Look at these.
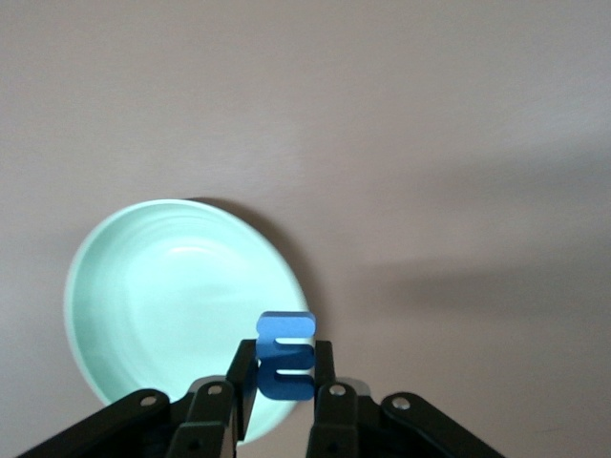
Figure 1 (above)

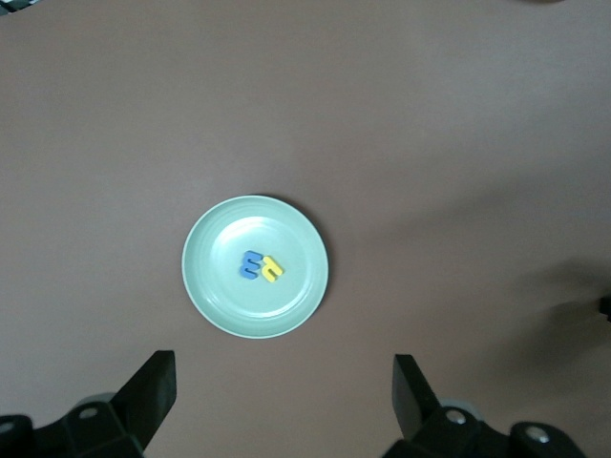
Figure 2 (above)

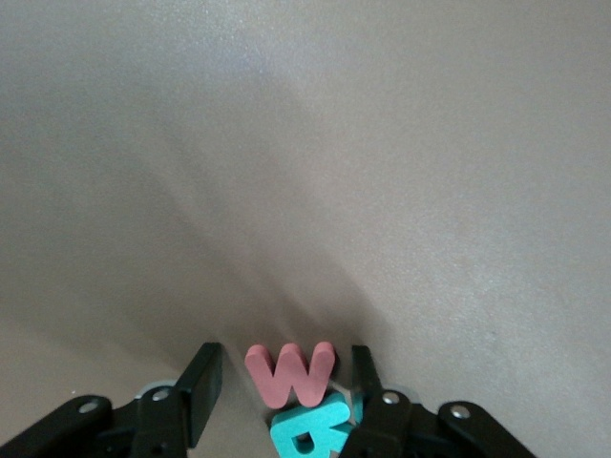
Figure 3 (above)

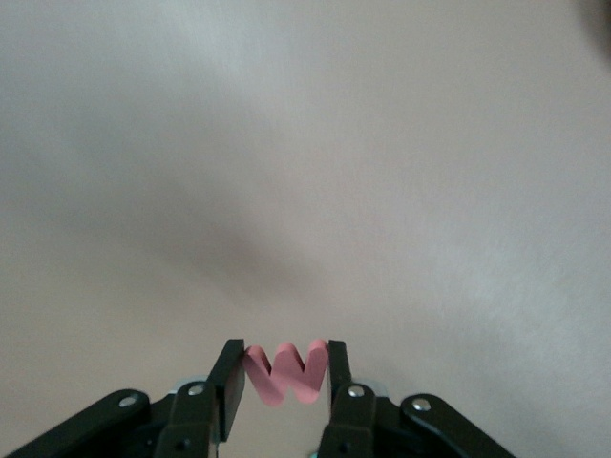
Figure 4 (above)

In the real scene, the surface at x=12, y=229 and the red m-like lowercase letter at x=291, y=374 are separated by 9.0 inches, point to point.
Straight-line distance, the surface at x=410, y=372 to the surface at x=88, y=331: 8.8 inches.
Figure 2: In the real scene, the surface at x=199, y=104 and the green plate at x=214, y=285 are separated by 9.9 inches, point to point.
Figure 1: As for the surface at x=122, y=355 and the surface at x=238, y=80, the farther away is the surface at x=122, y=355.
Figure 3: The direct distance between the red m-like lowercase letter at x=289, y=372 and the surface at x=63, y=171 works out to 4.7 inches.
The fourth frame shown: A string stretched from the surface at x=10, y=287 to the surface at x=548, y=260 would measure 14.2 inches.
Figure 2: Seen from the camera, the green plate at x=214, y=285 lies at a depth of 20.7 inches.
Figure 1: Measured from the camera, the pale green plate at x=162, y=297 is 11.9 inches away.
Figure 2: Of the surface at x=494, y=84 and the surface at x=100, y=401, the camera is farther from the surface at x=494, y=84.
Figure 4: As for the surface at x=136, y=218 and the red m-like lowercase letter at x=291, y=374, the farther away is the surface at x=136, y=218.
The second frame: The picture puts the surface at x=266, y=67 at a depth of 19.1 inches.
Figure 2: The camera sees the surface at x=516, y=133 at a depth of 18.9 inches.
